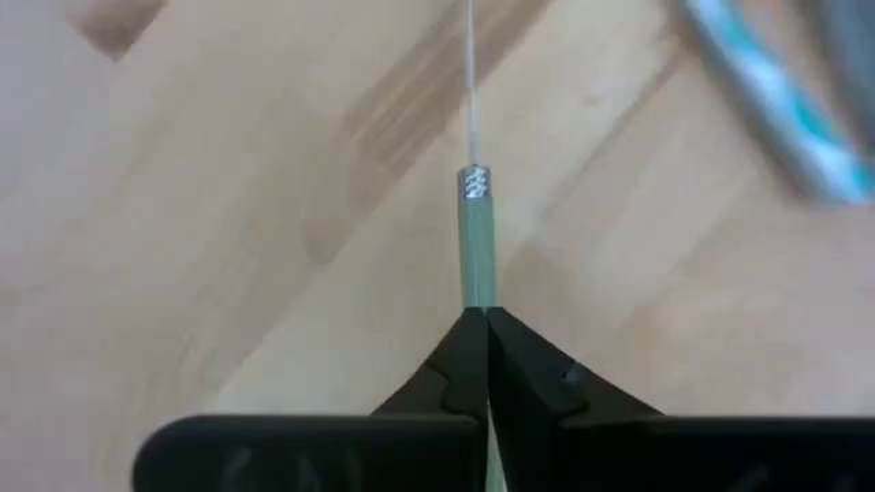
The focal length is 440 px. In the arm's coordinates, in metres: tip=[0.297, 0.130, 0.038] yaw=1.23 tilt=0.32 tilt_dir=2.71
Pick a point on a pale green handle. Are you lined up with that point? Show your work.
Pale green handle: at (475, 253)
Going straight down, the gripper lands at: (467, 298)
Error right in the image ≈ 0.002 m
Error up in the image ≈ 0.015 m
Image right, in the arm's axes = (cos(yaw), sin(yaw)) = (cos(1.23), sin(1.23)) = (0.334, 0.942)
Image up, in the arm's axes = (-sin(yaw), cos(yaw)) = (-0.942, 0.334)
Move = error right * image right + error up * image up = 0.002 * (0.334, 0.942) + 0.015 * (-0.942, 0.334) = (-0.013, 0.007) m
New position = tip + move = (0.297, 0.130) + (-0.013, 0.007) = (0.284, 0.137) m
Length of the move = sqrt((-0.013)^2 + 0.007^2) = 0.015 m
Lined up (within 0.02 m)? 0.015 < 0.02, so yes
